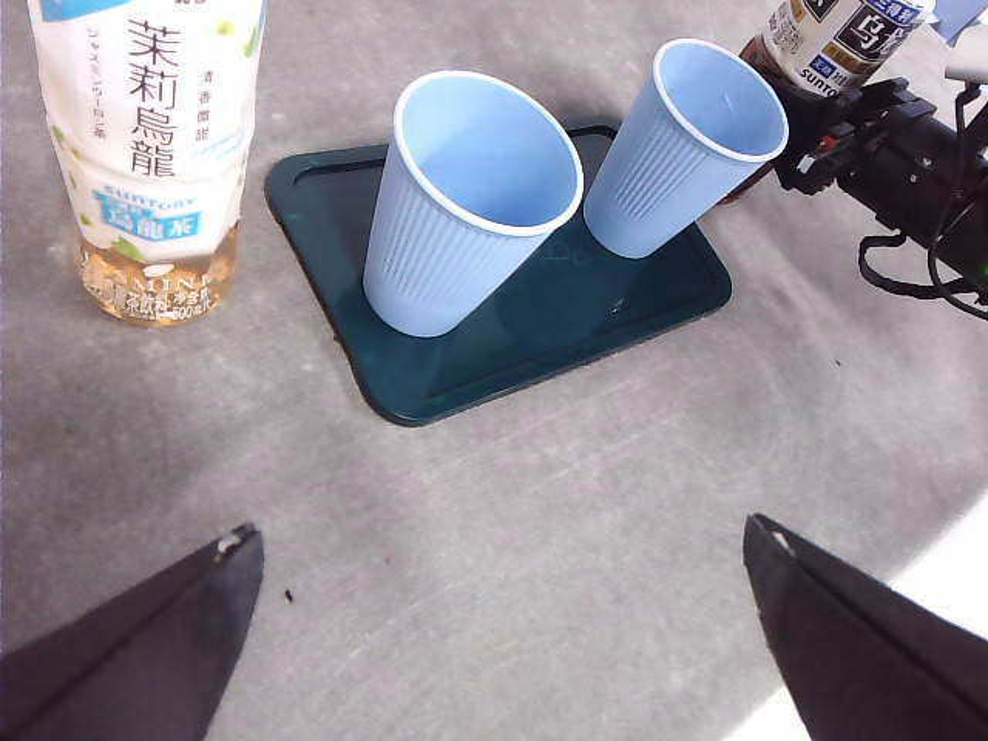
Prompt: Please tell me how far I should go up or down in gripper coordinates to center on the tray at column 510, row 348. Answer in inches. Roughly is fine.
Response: down by 2

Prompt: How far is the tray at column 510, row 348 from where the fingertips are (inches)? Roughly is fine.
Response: 10

